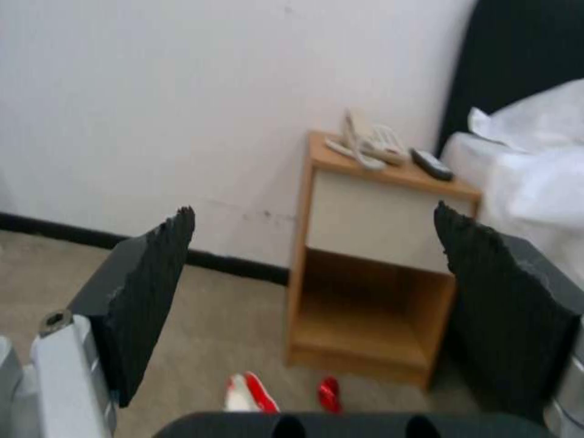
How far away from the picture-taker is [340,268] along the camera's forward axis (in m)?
1.09

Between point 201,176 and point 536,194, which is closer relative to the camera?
point 536,194

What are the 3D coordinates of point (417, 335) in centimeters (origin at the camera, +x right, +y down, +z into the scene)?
(38.1, 26.7, 91.0)

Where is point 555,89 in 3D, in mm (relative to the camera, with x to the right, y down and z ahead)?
(721, -271, 814)

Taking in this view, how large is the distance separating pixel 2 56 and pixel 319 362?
3.981 feet

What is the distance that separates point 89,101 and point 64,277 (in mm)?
435

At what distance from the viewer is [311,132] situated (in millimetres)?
974

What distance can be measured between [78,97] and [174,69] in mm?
335

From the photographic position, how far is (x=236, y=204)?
3.460ft

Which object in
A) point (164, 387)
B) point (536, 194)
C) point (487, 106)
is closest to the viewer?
point (536, 194)

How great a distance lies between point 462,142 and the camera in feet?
2.79

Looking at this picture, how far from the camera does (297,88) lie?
943 mm

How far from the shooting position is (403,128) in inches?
38.43

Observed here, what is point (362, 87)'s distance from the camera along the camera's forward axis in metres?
0.94

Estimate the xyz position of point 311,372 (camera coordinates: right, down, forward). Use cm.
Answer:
(5.2, 32.7, 84.5)

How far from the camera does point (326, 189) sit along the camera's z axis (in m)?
0.69

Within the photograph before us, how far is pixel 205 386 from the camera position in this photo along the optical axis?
748 mm

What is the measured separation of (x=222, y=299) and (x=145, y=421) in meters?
0.39

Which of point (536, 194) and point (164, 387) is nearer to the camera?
point (536, 194)

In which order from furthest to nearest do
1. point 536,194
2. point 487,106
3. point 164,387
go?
point 487,106 → point 164,387 → point 536,194

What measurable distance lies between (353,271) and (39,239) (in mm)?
1159

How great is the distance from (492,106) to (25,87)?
148.4 cm

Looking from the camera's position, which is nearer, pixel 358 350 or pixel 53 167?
pixel 358 350
